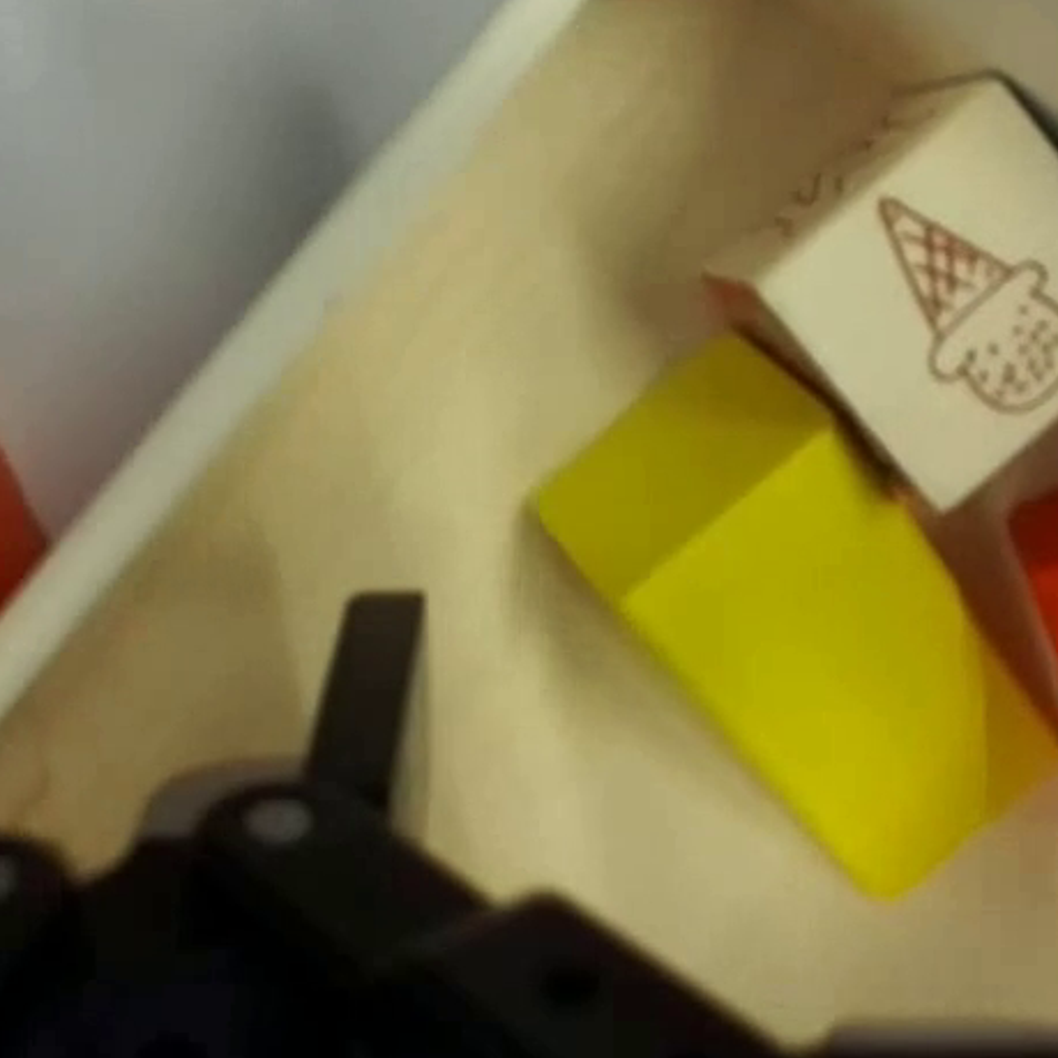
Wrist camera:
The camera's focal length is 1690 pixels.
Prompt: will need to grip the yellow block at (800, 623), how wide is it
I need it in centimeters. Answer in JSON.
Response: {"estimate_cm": 2.7}

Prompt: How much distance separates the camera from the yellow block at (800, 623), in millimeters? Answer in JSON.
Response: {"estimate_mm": 161}

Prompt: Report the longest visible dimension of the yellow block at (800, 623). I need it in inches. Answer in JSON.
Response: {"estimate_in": 2.2}

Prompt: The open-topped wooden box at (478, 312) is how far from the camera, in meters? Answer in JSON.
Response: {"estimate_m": 0.177}

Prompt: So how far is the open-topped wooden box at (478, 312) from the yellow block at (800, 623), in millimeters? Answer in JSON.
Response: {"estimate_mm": 47}

